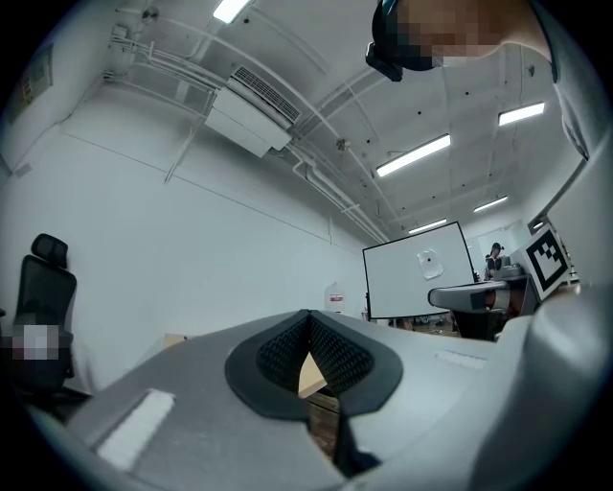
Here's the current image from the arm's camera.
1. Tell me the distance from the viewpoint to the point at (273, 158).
About 2.095 m
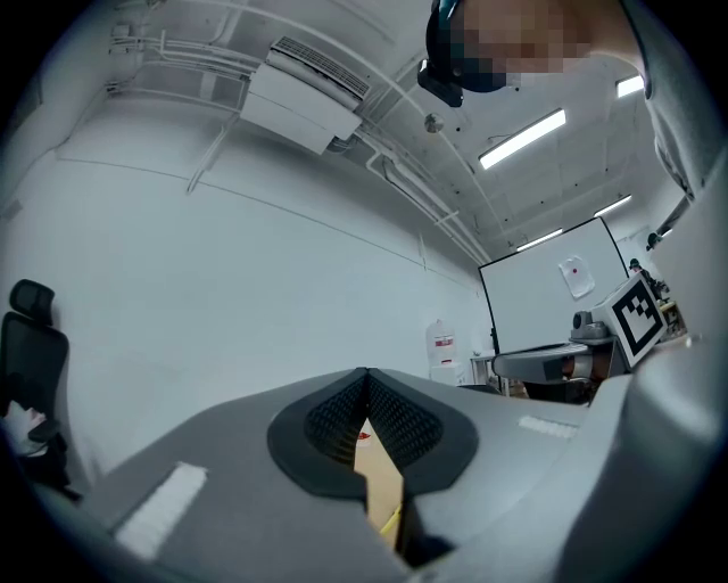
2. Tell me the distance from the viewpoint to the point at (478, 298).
About 3.557 m
